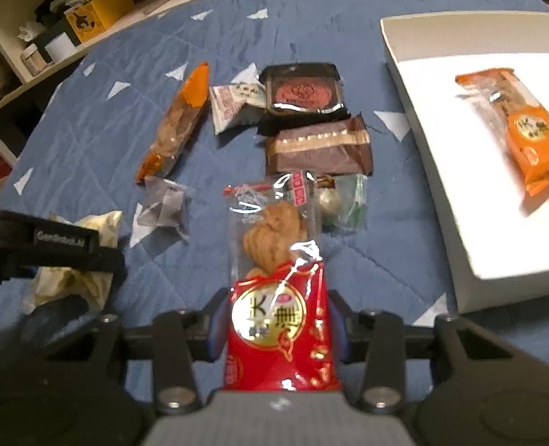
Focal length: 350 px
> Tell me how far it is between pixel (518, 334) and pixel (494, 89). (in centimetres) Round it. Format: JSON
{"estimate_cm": 19}
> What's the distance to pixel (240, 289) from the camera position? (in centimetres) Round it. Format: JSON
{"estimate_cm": 12}
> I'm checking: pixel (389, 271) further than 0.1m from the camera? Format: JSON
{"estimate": true}
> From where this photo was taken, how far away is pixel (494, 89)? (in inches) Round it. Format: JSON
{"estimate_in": 9}
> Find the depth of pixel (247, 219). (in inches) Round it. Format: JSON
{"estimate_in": 6}
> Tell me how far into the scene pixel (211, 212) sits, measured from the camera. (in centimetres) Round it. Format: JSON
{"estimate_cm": 27}
